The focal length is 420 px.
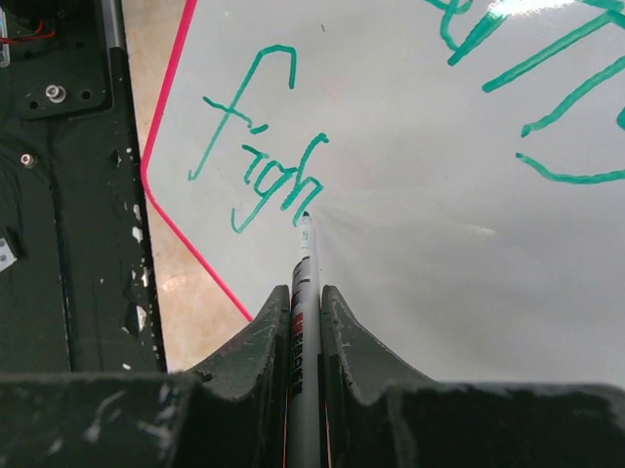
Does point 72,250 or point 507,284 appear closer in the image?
point 507,284

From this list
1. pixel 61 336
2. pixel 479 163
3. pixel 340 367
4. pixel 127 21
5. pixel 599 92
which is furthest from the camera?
pixel 127 21

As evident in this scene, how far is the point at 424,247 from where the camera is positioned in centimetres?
17.3

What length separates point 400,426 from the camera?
3.1 cm

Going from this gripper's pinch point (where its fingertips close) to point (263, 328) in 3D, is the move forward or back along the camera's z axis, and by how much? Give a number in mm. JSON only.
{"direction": "back", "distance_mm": 51}

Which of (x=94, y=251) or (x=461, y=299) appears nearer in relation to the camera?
(x=461, y=299)

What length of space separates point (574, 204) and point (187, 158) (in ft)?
0.65

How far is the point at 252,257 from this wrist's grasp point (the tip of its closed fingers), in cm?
10.6

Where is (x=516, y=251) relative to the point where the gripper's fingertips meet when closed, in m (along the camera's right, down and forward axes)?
(0.075, -0.015, 0.003)

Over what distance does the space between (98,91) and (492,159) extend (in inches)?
11.46

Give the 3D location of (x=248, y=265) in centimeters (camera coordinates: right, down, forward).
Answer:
(-3.8, 1.9, 25.5)

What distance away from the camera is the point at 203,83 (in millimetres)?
214

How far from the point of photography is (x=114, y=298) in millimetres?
307

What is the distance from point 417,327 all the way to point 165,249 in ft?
0.65

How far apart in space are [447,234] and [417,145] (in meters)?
0.04

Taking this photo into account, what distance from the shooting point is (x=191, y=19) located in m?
0.20

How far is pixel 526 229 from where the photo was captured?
0.15m

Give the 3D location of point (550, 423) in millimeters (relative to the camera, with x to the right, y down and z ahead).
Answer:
(18, 14, 31)

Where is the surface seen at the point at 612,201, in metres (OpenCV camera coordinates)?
(0.093, -0.010, 0.128)

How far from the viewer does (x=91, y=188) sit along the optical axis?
0.32m

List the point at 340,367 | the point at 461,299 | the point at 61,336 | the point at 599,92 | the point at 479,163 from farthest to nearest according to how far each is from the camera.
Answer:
the point at 61,336 > the point at 461,299 > the point at 479,163 > the point at 599,92 > the point at 340,367

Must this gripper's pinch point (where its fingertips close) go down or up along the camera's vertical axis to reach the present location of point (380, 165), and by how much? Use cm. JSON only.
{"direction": "up", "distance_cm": 5.0}

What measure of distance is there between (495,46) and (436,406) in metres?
0.13

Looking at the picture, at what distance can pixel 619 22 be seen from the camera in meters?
0.11

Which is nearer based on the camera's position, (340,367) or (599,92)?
(340,367)

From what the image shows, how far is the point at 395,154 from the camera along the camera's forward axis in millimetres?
166

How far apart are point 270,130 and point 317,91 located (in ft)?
0.11
